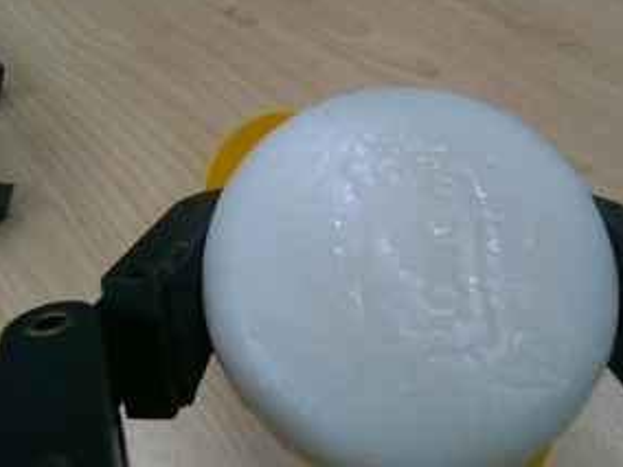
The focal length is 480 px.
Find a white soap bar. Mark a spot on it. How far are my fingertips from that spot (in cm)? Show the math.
Where the fingertips would meet: at (392, 231), depth ≈ 11.2 cm
White soap bar: at (411, 272), depth ≈ 6.9 cm
Forward = object depth − fingertip depth = 6.9 − 11.2 = -4.3 cm
Right of the fingertips ≈ -0.1 cm
Down from the fingertips ≈ 0.3 cm
Distance = √(forward² + right² + down²) = √((-4.3)² + (-0.1)² + 0.3²) = 4.3 cm
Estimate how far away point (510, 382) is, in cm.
6.4
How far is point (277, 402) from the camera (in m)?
0.06
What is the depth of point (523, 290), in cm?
6.9
